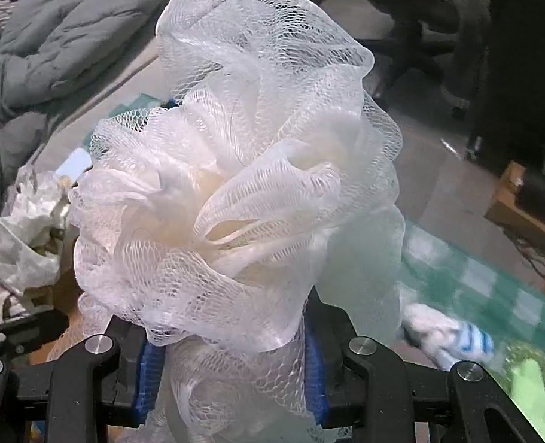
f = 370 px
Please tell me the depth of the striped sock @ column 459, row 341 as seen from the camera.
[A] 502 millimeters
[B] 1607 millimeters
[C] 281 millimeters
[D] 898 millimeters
C

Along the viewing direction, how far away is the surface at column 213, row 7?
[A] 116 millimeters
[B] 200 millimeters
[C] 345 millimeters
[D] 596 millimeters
A

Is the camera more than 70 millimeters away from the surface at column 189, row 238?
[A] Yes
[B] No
A

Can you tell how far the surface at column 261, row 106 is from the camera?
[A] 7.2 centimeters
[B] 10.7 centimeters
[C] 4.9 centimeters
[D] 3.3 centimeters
B

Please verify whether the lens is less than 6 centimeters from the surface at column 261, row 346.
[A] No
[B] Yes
A

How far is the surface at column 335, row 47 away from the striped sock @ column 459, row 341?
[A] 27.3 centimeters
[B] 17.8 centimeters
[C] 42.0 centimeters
A

